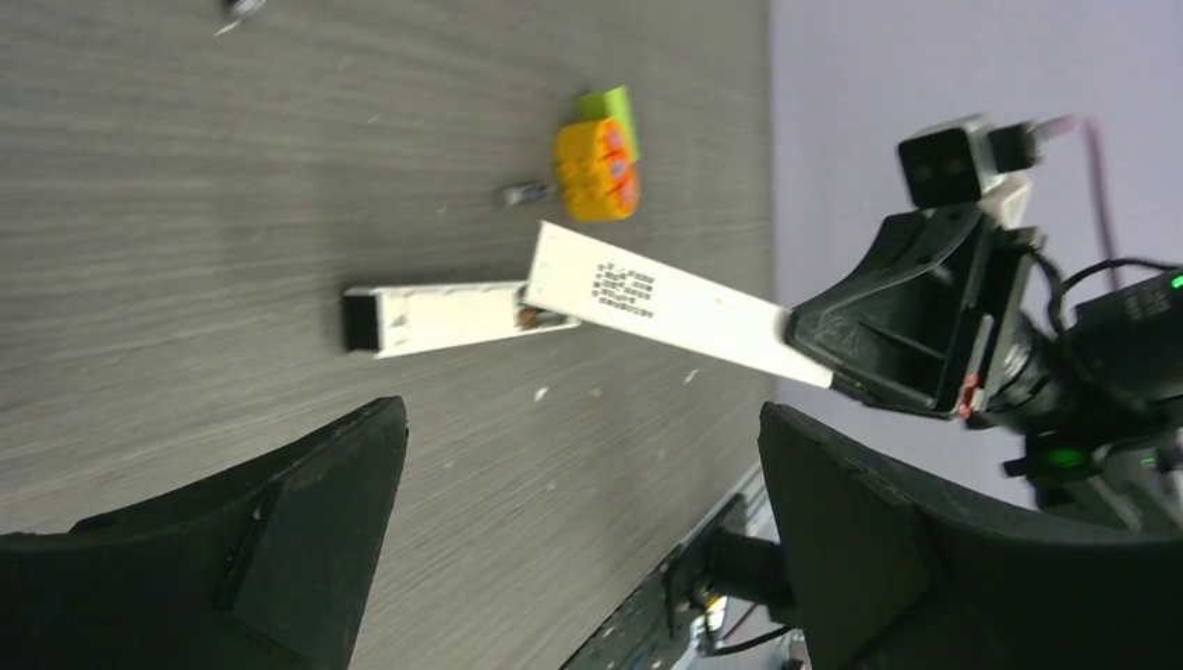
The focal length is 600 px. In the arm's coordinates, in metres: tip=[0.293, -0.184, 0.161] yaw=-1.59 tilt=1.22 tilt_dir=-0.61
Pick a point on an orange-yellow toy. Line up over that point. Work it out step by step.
Orange-yellow toy: at (597, 175)
Where the gripper would land: (258, 387)
Offset right in the picture ≈ 0.189 m
Offset up in the picture ≈ 0.123 m
Picture right, in the arm's axes = (cos(yaw), sin(yaw)) = (cos(-1.59), sin(-1.59)) = (-0.019, -1.000)
Picture up, in the arm's axes = (-sin(yaw), cos(yaw)) = (1.000, -0.019)
Move = offset right * picture right + offset up * picture up = 0.189 * (-0.019, -1.000) + 0.123 * (1.000, -0.019) = (0.119, -0.191) m
Goal = tip + move = (0.293, -0.184) + (0.119, -0.191) = (0.412, -0.375) m
Length of the move = sqrt(0.119^2 + (-0.191)^2) = 0.225 m
Lined up to begin with (within 0.02 m)? 0.225 >= 0.02, so no
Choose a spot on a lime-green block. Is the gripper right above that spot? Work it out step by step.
Lime-green block: at (606, 103)
Where the gripper would land: (258, 387)
Offset right in the picture ≈ 0.206 m
Offset up in the picture ≈ 0.174 m
Picture right, in the arm's axes = (cos(yaw), sin(yaw)) = (cos(-1.59), sin(-1.59)) = (-0.019, -1.000)
Picture up, in the arm's axes = (-sin(yaw), cos(yaw)) = (1.000, -0.019)
Move = offset right * picture right + offset up * picture up = 0.206 * (-0.019, -1.000) + 0.174 * (1.000, -0.019) = (0.170, -0.209) m
Goal = tip + move = (0.293, -0.184) + (0.170, -0.209) = (0.463, -0.393) m
Length of the move = sqrt(0.170^2 + (-0.209)^2) = 0.269 m
Lined up (within 0.02 m)? 0.269 >= 0.02, so no
